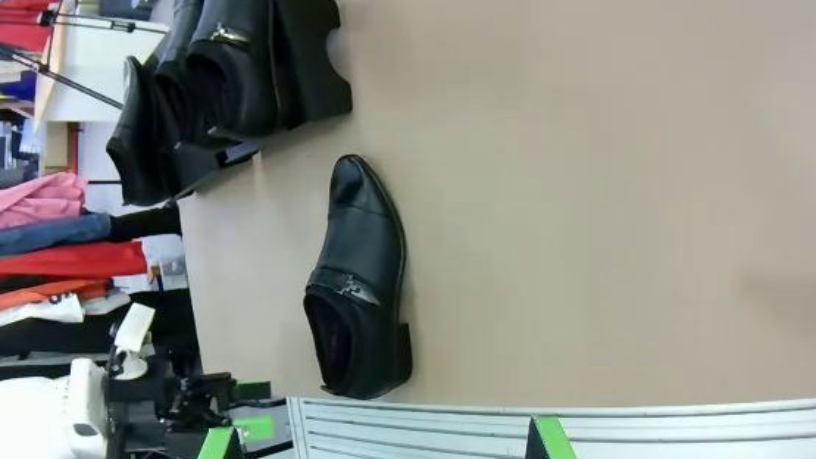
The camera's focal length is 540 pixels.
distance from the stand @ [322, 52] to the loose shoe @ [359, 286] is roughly 29.2 cm
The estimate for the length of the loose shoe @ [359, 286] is 27.1 cm.
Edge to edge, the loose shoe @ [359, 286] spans 10.2 cm.
